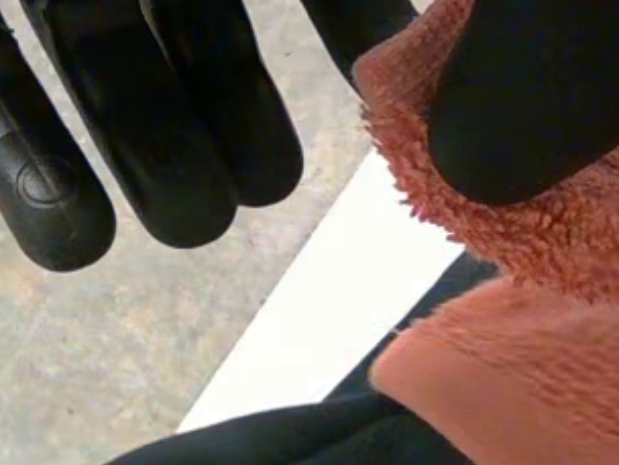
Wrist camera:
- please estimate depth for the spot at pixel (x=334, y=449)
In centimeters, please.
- 15 cm
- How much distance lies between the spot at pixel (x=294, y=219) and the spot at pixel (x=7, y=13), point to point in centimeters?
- 23 cm
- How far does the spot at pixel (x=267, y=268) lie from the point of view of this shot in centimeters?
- 56 cm
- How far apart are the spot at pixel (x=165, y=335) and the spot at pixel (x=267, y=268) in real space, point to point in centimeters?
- 8 cm
